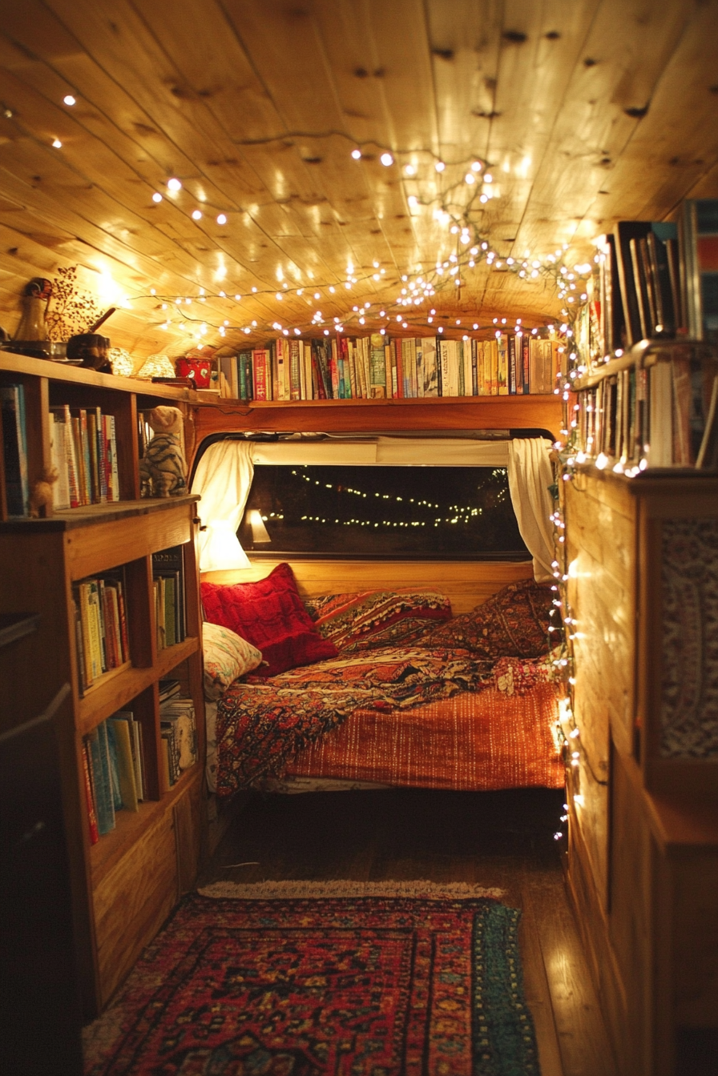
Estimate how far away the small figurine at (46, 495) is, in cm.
233.8
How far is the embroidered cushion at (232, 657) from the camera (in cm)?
386.1
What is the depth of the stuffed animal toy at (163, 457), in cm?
320.9
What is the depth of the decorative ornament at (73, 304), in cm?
289.5
